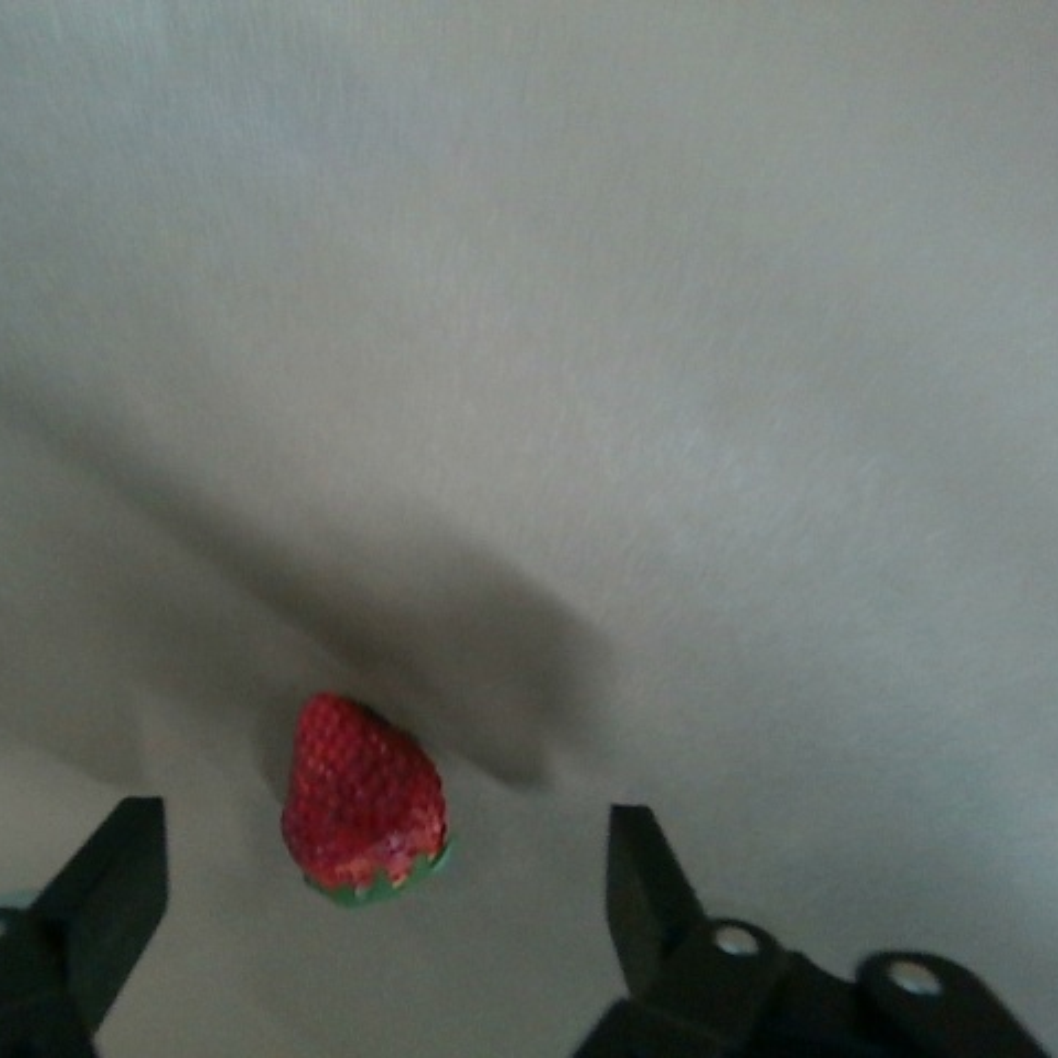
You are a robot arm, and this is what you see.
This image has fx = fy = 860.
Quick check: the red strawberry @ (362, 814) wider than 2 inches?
No.
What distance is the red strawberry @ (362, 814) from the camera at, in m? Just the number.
0.154
